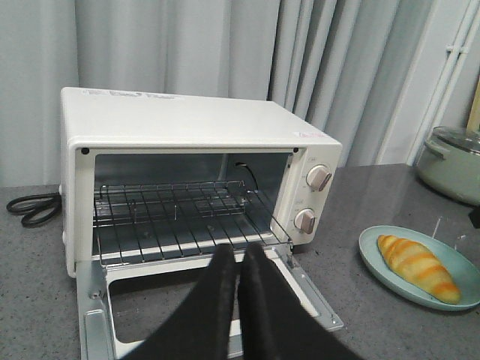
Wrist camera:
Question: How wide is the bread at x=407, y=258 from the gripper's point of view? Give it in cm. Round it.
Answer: 6 cm wide.

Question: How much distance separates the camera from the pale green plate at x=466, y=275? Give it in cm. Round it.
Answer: I'd say 61 cm.

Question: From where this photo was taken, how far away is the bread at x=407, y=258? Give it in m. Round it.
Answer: 0.58 m from the camera.

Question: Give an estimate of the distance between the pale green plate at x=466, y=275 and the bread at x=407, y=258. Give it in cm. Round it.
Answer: Best guess: 11 cm.

